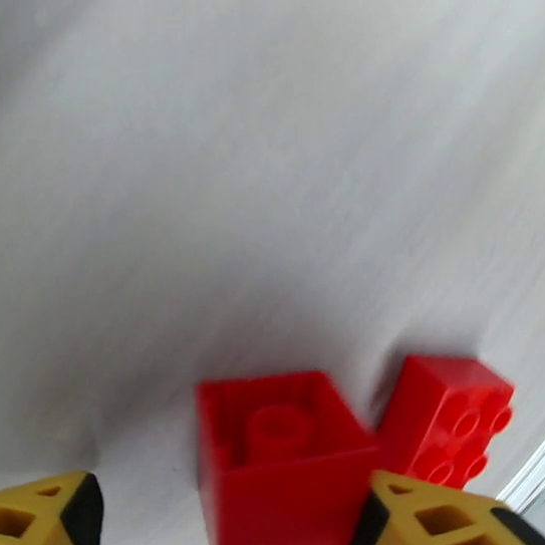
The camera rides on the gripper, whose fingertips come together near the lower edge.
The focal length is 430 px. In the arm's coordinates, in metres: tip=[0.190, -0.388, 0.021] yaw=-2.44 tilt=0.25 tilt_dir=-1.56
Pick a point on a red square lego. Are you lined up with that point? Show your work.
Red square lego: pixel (278, 473)
Spot straight below the gripper: (221, 502)
Gap right in the image ≈ 0.006 m
Gap up in the image ≈ 0.025 m
Image right, in the arm's axes = (cos(yaw), sin(yaw)) = (cos(-2.44), sin(-2.44)) = (-0.764, -0.645)
Image up, in the arm's axes = (-sin(yaw), cos(yaw)) = (0.645, -0.764)
Move = gap right × image right + gap up × image up = 0.006 × (-0.764, -0.645) + 0.025 × (0.645, -0.764) = (0.012, -0.023) m
Target = tip + move = (0.190, -0.388) + (0.012, -0.023) = (0.202, -0.411) m
Distance to move = √(0.012² + (-0.023)²) = 0.026 m
Lined up (within 0.02 m)? 0.026 ≥ 0.02, so no
